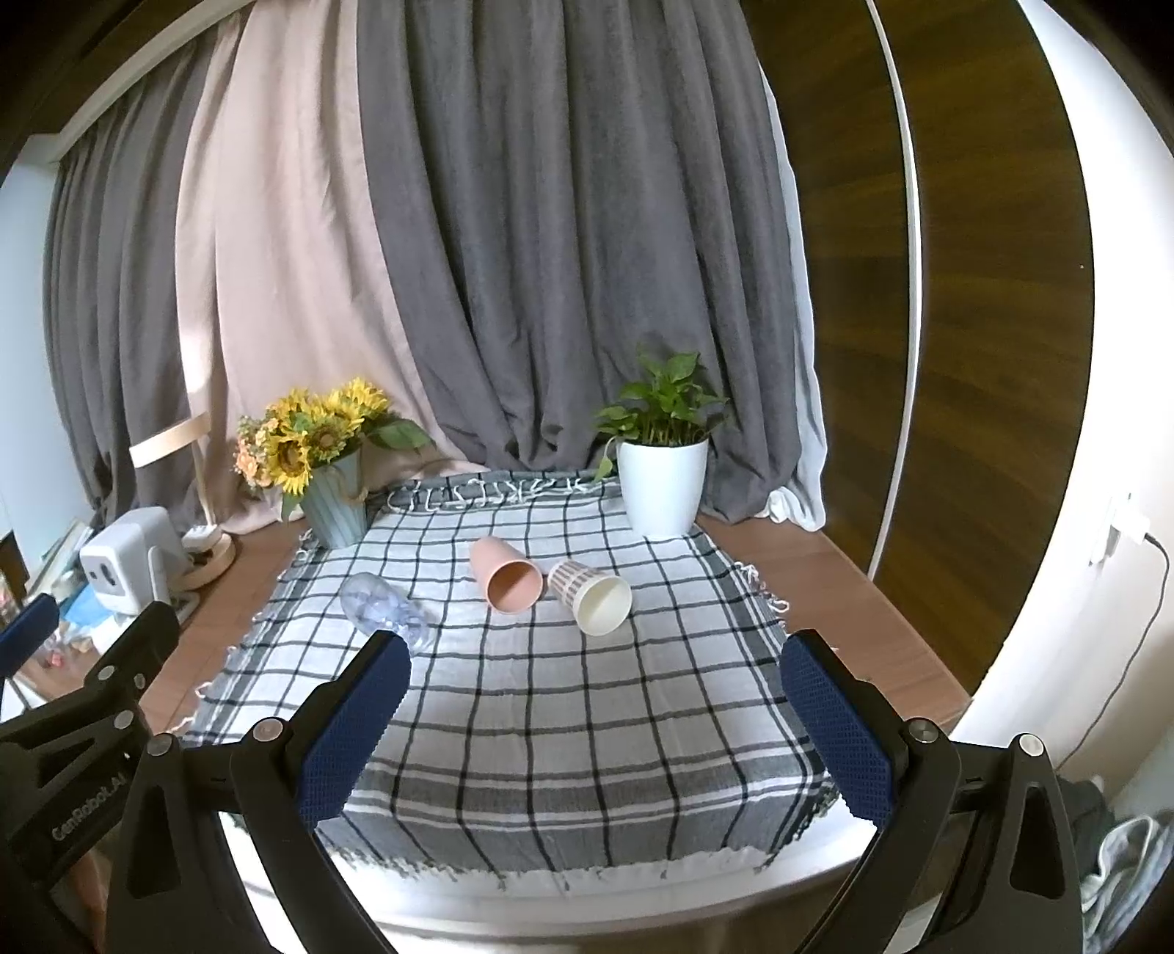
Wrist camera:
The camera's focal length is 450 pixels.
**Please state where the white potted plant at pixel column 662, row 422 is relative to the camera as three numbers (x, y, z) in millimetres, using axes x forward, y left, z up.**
(663, -103, 123)

